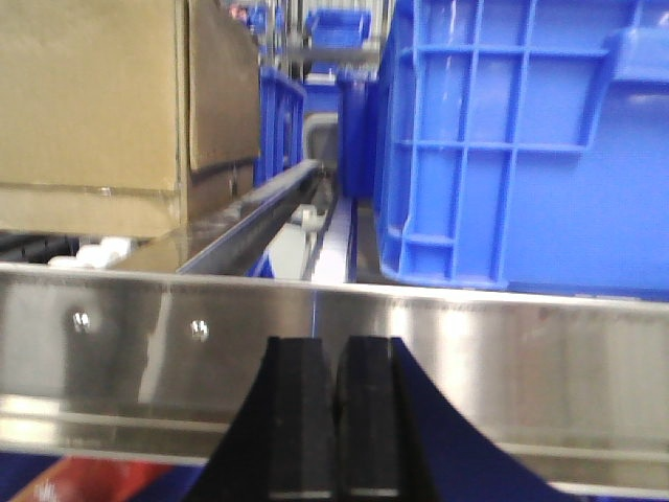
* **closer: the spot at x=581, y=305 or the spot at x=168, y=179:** spot at x=581, y=305
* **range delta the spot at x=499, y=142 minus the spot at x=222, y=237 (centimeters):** -7
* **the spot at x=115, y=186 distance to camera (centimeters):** 40
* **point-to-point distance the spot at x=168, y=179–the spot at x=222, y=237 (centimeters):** 8
